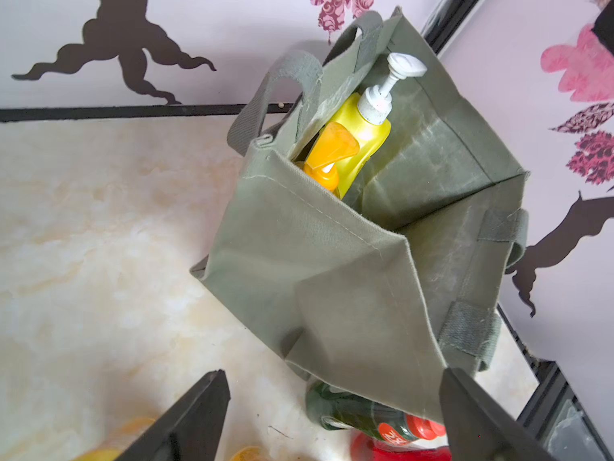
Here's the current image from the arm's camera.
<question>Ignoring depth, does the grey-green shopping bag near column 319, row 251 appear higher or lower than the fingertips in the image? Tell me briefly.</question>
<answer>In the image, the grey-green shopping bag near column 319, row 251 appears higher than the fingertips.</answer>
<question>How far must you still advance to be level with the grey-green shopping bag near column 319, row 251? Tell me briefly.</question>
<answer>11.2 cm forward.</answer>
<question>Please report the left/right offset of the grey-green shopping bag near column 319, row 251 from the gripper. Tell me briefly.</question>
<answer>Something like 0.9 cm to the left.</answer>
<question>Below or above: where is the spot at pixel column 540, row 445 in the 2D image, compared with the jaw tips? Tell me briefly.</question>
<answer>In the 2D image, the spot at pixel column 540, row 445 is below the jaw tips.</answer>
